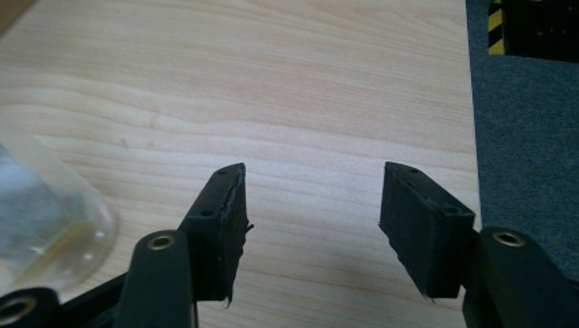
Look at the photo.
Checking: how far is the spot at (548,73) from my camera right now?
approx. 103.1 centimeters
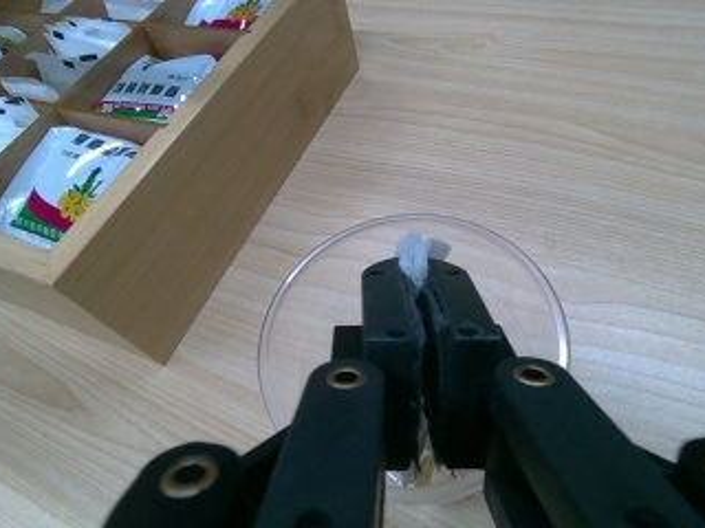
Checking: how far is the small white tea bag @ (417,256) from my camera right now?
approx. 11.1 centimeters
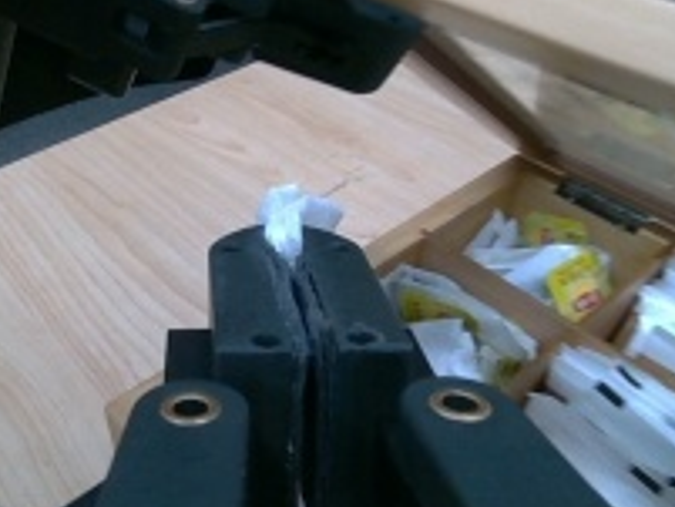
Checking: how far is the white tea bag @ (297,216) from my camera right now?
approx. 11.6 centimeters
